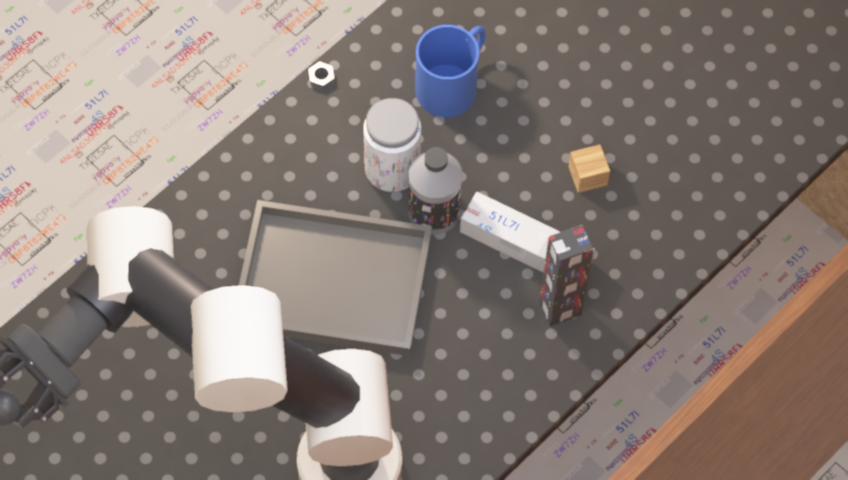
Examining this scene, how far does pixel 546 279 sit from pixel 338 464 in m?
0.383

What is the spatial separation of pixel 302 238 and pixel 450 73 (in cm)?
32.2

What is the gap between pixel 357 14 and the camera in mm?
3954

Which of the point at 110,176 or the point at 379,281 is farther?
the point at 110,176

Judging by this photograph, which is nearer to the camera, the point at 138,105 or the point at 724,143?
the point at 724,143

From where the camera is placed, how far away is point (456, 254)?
302.9 centimetres

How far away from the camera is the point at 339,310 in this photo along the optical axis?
2988 mm

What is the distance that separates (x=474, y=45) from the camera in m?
3.057

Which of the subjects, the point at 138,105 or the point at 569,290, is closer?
the point at 569,290

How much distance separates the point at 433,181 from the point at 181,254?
35.8cm

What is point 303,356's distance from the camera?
2.578m

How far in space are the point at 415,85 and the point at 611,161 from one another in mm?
288

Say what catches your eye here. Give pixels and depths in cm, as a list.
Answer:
- nut (318, 70): 313.9 cm

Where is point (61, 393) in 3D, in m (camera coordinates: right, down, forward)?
(-0.419, 0.177, 2.640)

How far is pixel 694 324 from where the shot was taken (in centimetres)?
370.4

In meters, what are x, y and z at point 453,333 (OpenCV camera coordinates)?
(0.038, 0.122, 2.979)

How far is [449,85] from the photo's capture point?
3.041 metres

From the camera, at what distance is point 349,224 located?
3035 millimetres
